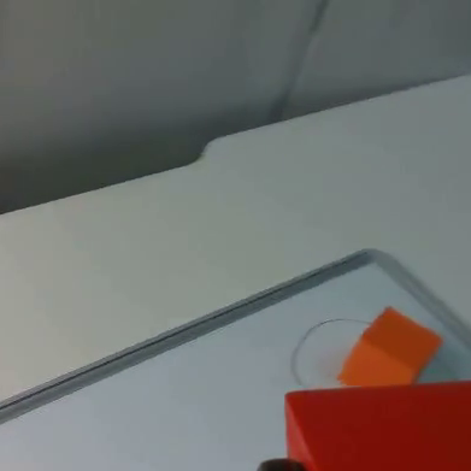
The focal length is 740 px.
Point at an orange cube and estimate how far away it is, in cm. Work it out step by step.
Location: (395, 348)
Edges: (360, 339), (417, 377)
Span in pixels = √((417 − 360)² + (377 − 339)²) = 69 px
Physical span ≈ 5.0 cm
Depth = focal length × physical span ÷ span in pixels = 740 × 5.0 ÷ 69 = 53.6 cm
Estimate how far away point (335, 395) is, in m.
0.129
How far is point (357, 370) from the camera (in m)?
0.583
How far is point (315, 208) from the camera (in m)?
0.775
